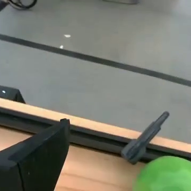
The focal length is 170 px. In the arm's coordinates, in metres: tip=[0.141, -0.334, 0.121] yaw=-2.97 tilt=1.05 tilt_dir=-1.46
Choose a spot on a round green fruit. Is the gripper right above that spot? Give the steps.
Round green fruit: at (175, 172)
Spot straight below the gripper: (114, 179)
Gap right in the image ≈ 0.055 m
Gap up in the image ≈ -0.007 m (as if seen from straight overhead; perspective puts the point's pixel above the landing spot)
Image right, in the arm's axes = (cos(yaw), sin(yaw)) = (cos(-2.97), sin(-2.97)) = (-0.985, -0.171)
Image up, in the arm's axes = (-sin(yaw), cos(yaw)) = (0.171, -0.985)
Move = gap right * image right + gap up * image up = 0.055 * (-0.985, -0.171) + (-0.007) * (0.171, -0.985) = (-0.055, -0.003) m
New position = tip + move = (0.141, -0.334) + (-0.055, -0.003) = (0.086, -0.337) m
Distance to move = sqrt((-0.055)^2 + (-0.003)^2) = 0.055 m
Lined up (within 0.02 m)? 0.055 >= 0.02, so no
